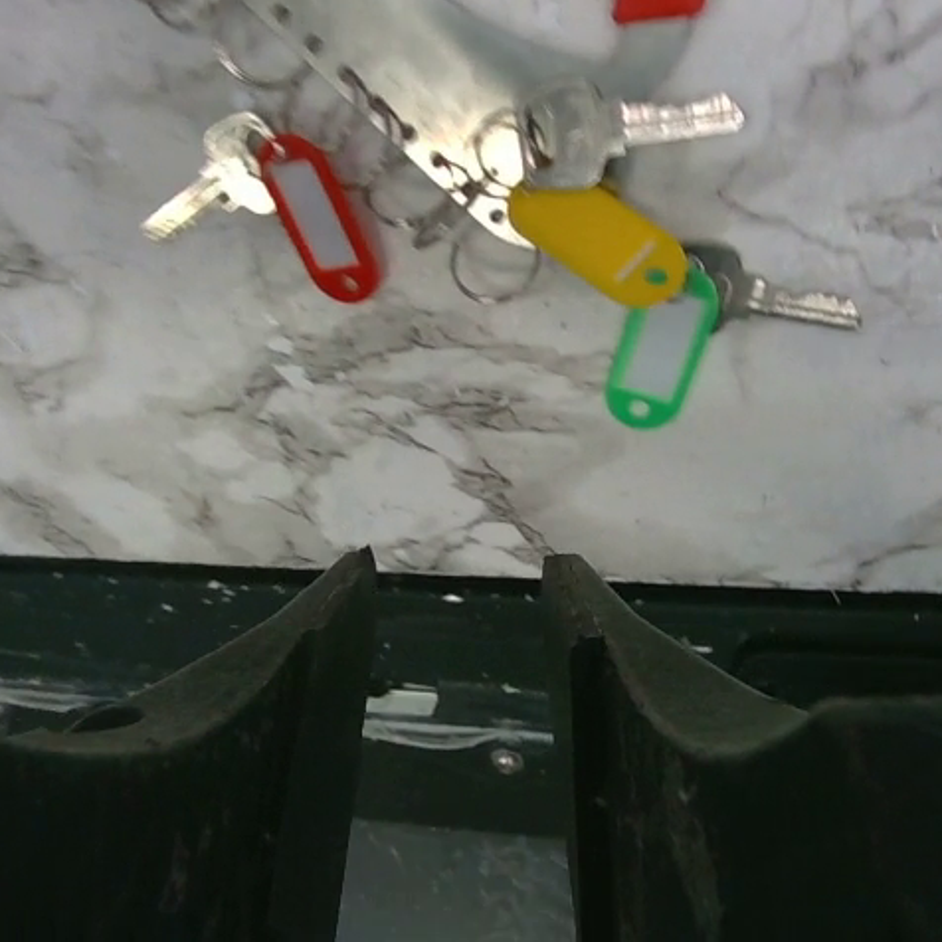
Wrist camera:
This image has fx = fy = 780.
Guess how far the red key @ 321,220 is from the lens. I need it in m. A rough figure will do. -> around 0.21 meters
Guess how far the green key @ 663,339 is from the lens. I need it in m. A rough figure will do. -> around 0.21 meters
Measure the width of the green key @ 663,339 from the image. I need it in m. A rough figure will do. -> around 0.02 meters
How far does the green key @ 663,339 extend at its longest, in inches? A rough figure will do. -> around 2 inches
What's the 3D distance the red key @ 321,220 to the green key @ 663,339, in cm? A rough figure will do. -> around 10 centimeters
